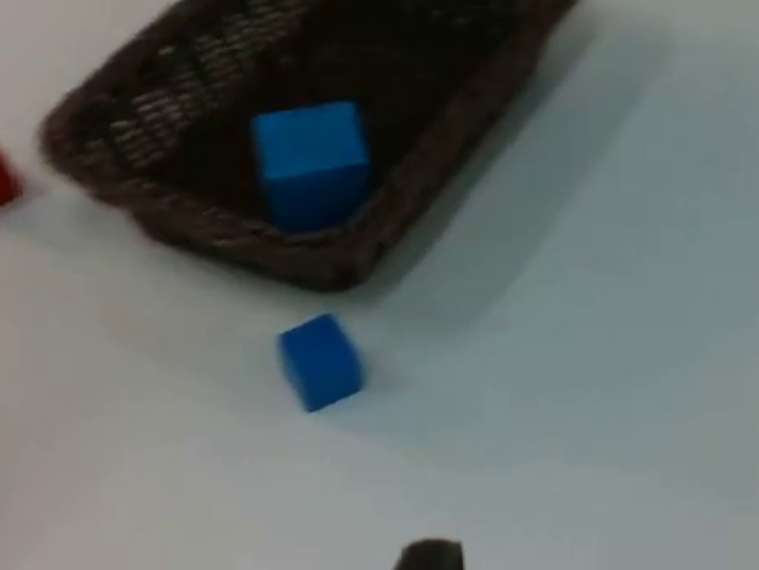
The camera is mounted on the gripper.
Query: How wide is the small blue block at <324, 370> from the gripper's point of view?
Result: 32 millimetres, roughly.
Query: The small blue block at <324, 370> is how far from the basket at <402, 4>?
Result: It's about 315 millimetres.
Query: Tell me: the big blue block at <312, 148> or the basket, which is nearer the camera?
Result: The big blue block is closer.
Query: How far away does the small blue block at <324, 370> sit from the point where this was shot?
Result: Estimated at 469 millimetres.
